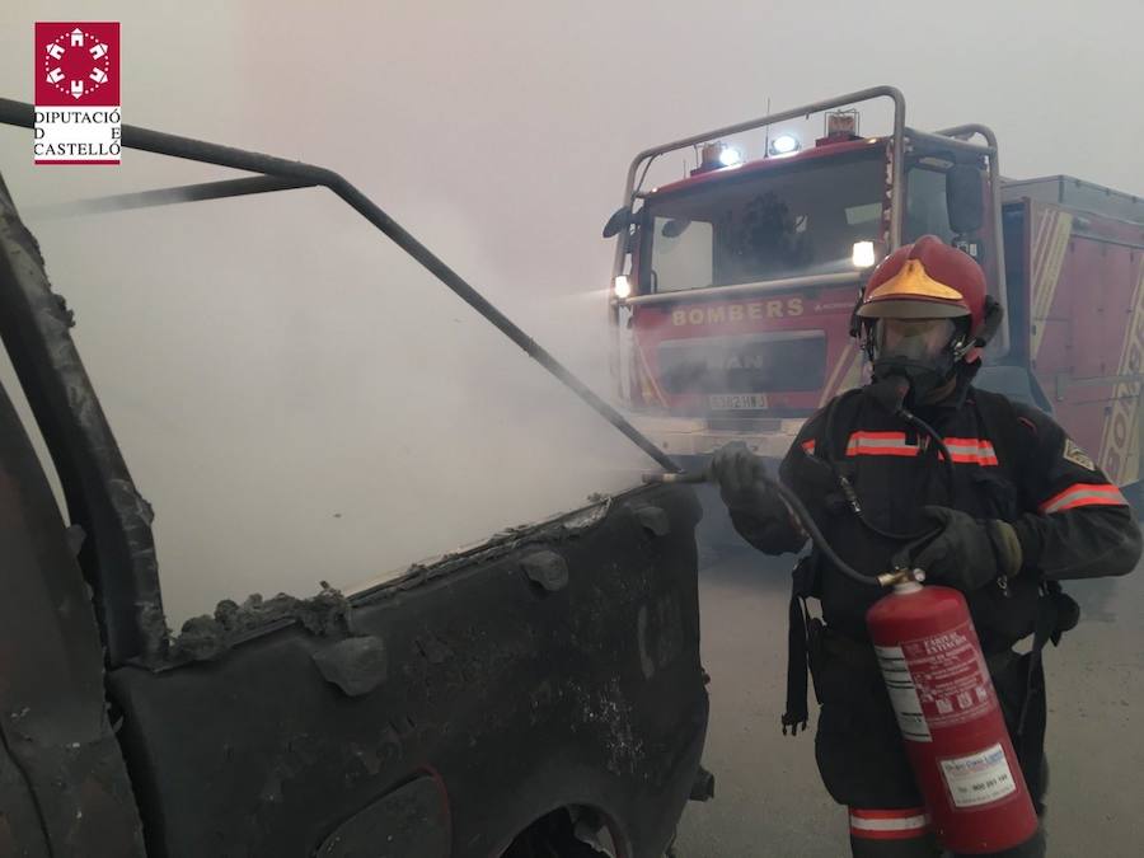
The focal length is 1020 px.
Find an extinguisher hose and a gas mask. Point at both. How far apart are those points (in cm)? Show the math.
Extinguisher hose: pixel (796, 512), depth ≈ 218.6 cm
Gas mask: pixel (917, 351), depth ≈ 232.7 cm
Difference in the image plane ≈ 47.2 cm
Depth difference = 232.7 - 218.6 = 14.1 cm
Distance = sqrt(difference in the image plane^2 + depth difference^2) = sqrt(47.2^2 + 14.1^2) = 49.3 cm
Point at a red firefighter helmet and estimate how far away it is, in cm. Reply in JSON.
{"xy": [931, 292], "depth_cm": 228.2}
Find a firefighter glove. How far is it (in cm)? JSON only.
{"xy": [967, 549], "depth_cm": 213.5}
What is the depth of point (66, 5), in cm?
226.6
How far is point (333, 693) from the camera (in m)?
1.529
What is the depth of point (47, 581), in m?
1.347
